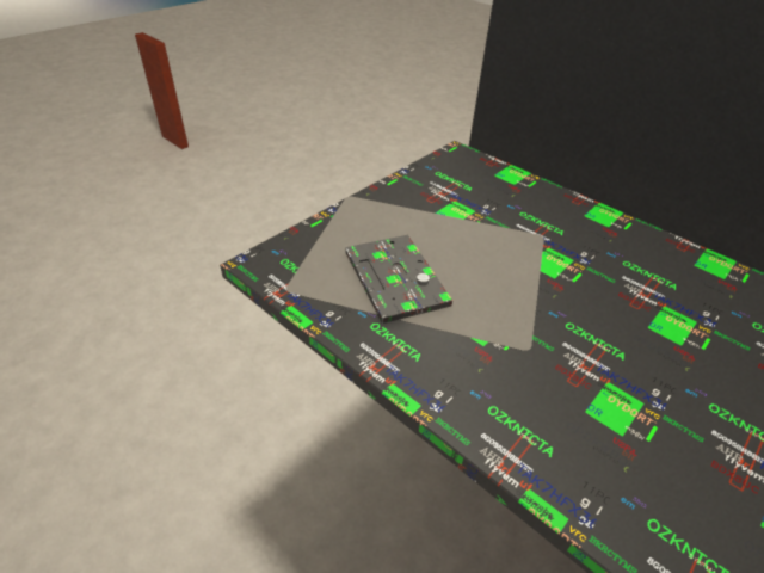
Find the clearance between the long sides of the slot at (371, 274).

0.6 inches.

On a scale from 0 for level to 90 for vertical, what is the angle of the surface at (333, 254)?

0°.

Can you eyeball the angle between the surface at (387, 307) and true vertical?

90°.

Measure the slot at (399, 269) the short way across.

0.6 inches.

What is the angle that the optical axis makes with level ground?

43°.

